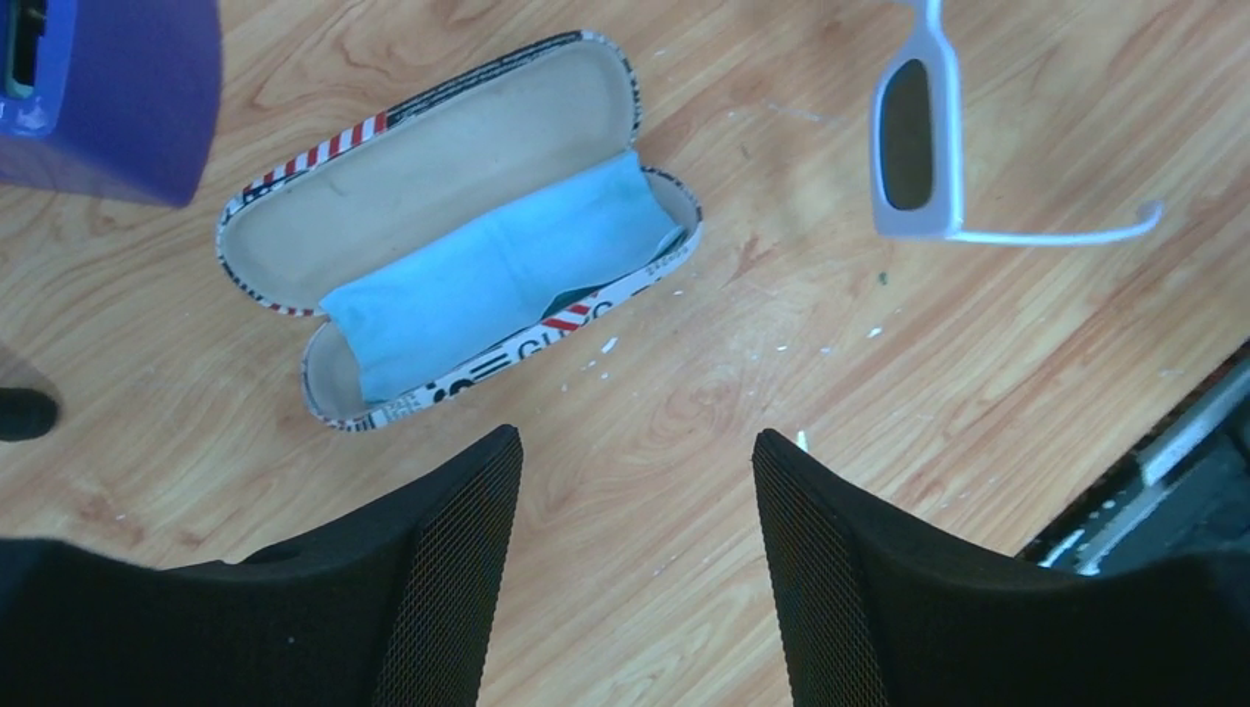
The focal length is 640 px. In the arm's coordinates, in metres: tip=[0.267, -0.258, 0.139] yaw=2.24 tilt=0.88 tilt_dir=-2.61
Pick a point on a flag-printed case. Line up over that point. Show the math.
Flag-printed case: pixel (457, 220)
Going straight down, the gripper lands at: (588, 401)
Error right in the image ≈ -0.054 m
Error up in the image ≈ 0.072 m
Image right, in the arm's axes = (cos(yaw), sin(yaw)) = (cos(2.24), sin(2.24)) = (-0.620, 0.784)
Image up, in the arm's axes = (-sin(yaw), cos(yaw)) = (-0.784, -0.620)
Move = error right × image right + error up × image up = -0.054 × (-0.620, 0.784) + 0.072 × (-0.784, -0.620) = (-0.023, -0.087) m
New position = tip + move = (0.267, -0.258) + (-0.023, -0.087) = (0.244, -0.345) m
Length of the move = √((-0.023)² + (-0.087)²) = 0.090 m
Lined up already (within 0.02 m)? 0.090 ≥ 0.02, so no
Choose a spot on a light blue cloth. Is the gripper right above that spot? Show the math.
Light blue cloth: pixel (501, 265)
Going straight down, the gripper lands at: (588, 401)
Error right in the image ≈ -0.036 m
Error up in the image ≈ 0.054 m
Image right, in the arm's axes = (cos(yaw), sin(yaw)) = (cos(2.24), sin(2.24)) = (-0.620, 0.784)
Image up, in the arm's axes = (-sin(yaw), cos(yaw)) = (-0.784, -0.620)
Move = error right × image right + error up × image up = -0.036 × (-0.620, 0.784) + 0.054 × (-0.784, -0.620) = (-0.020, -0.062) m
New position = tip + move = (0.267, -0.258) + (-0.020, -0.062) = (0.247, -0.320) m
Length of the move = √((-0.020)² + (-0.062)²) = 0.065 m
Lined up (within 0.02 m)? 0.065 ≥ 0.02, so no
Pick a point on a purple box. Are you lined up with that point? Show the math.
Purple box: pixel (112, 89)
Going straight down, the gripper lands at: (588, 401)
Error right in the image ≈ -0.155 m
Error up in the image ≈ 0.101 m
Image right, in the arm's axes = (cos(yaw), sin(yaw)) = (cos(2.24), sin(2.24)) = (-0.620, 0.784)
Image up, in the arm's axes = (-sin(yaw), cos(yaw)) = (-0.784, -0.620)
Move = error right × image right + error up × image up = -0.155 × (-0.620, 0.784) + 0.101 × (-0.784, -0.620) = (0.017, -0.184) m
New position = tip + move = (0.267, -0.258) + (0.017, -0.184) = (0.284, -0.442) m
Length of the move = √(0.017² + (-0.184)²) = 0.185 m
Lined up (within 0.02 m)? 0.185 ≥ 0.02, so no
